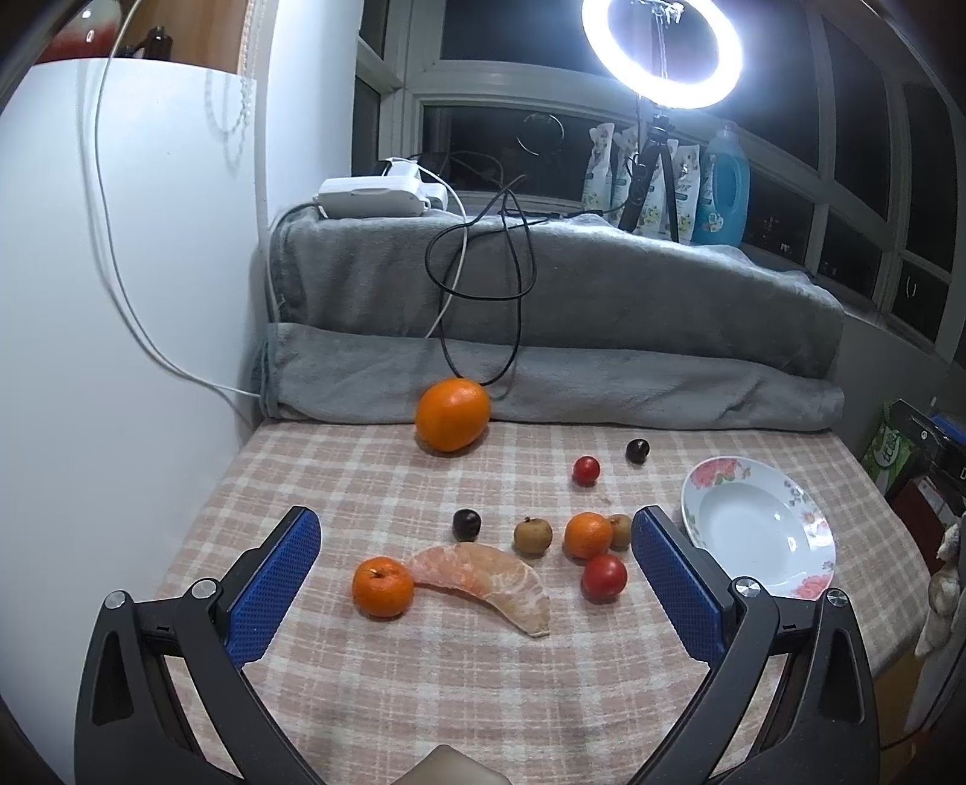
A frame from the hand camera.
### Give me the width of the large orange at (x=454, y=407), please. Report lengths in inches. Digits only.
2.6

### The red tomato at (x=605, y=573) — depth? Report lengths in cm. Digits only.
21.9

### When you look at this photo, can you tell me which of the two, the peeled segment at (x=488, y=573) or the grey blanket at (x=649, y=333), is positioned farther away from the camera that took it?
grey blanket

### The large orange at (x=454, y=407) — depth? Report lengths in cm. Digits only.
33.5

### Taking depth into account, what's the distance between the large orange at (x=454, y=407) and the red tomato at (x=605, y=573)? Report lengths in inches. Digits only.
7.6

